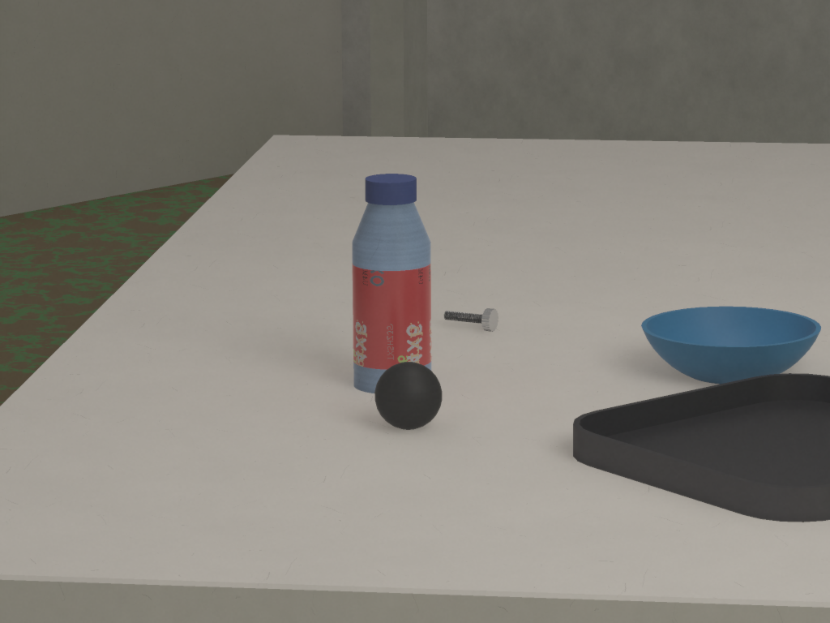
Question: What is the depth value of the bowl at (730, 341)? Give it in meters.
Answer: 2.04m

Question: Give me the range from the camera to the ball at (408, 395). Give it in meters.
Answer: 1.86m

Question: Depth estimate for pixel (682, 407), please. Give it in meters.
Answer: 1.89m

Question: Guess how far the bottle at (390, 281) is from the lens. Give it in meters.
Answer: 1.95m

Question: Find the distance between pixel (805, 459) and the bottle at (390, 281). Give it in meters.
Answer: 0.28m

